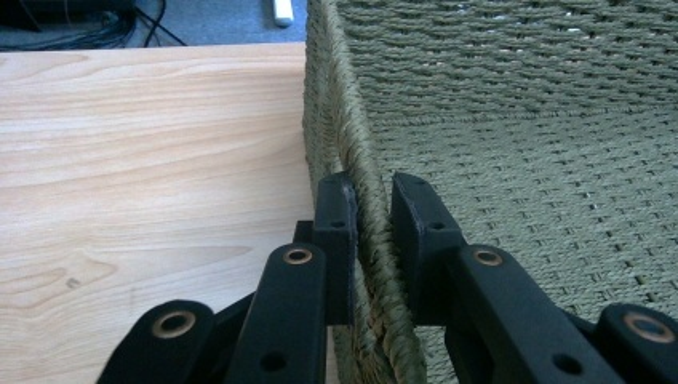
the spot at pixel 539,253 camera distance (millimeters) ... 202
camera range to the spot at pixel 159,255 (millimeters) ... 195
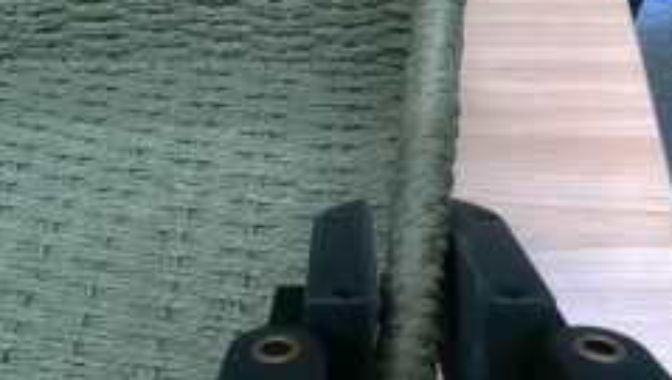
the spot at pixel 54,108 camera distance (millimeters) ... 251
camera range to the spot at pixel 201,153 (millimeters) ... 233
